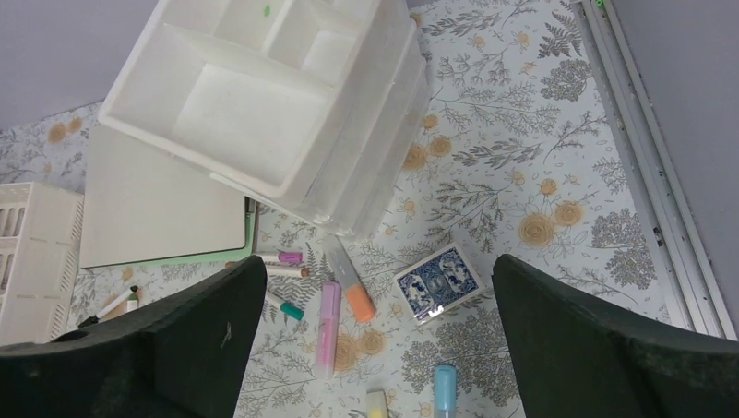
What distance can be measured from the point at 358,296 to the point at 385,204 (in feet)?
0.396

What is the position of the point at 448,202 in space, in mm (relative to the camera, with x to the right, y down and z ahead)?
(101, -8, 504)

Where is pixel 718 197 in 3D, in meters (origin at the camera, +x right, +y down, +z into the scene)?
(0.369, -0.013, 0.407)

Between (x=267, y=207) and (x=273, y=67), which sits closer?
(x=273, y=67)

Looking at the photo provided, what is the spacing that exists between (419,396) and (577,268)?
0.233 m

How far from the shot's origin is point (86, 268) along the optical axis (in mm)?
635

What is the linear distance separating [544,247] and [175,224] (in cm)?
50.5

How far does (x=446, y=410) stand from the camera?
17.11 inches

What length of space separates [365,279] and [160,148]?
0.944 feet

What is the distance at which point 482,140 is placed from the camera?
511mm

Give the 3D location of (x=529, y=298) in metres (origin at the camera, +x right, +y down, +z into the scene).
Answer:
(0.046, 0.026, 0.112)

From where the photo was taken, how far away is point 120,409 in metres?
0.068

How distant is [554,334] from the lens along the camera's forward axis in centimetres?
9.6

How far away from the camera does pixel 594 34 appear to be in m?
0.508

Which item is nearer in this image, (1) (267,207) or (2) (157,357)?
(2) (157,357)

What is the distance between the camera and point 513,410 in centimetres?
42.8

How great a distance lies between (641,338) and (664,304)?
44.4 centimetres

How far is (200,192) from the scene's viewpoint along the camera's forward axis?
1.894 feet

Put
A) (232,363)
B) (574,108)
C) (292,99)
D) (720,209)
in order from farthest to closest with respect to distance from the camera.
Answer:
(574,108) > (720,209) > (292,99) > (232,363)

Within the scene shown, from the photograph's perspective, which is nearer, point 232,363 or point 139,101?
point 232,363

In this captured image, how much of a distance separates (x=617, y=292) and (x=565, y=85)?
26.0 centimetres

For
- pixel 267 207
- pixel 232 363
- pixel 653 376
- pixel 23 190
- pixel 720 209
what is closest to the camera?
pixel 653 376

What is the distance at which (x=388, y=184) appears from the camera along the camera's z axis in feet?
1.646
